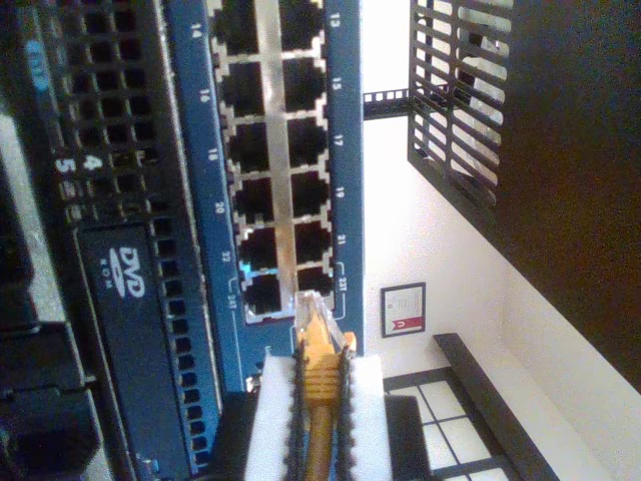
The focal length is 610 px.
- Identify whichever of point (493, 192) and the blue switch at (225, 332) lies farther from the camera.
- Point (493, 192) sits farther back.
- Where along the depth axis is point (453, 262), counting from the camera?
- It's about 4.21 m away.
- I want to know how far point (562, 406) is from the camera.
- That's 3.54 m.
- Length of the straight line joining the blue switch at (225, 332) and point (140, 121)?
- Close to 0.07 m.
- If you measured straight from point (453, 262) to point (150, 50) with a ruler, what would you get?
- That's roughly 4.19 m.
- i need the depth for point (423, 212)
- Approximately 3.92 m.
- What distance is point (150, 50) from the camera at?
- Its depth is about 0.13 m.
- Point (140, 121) vs point (401, 254), which is nearer the lens?
- Point (140, 121), it seems.
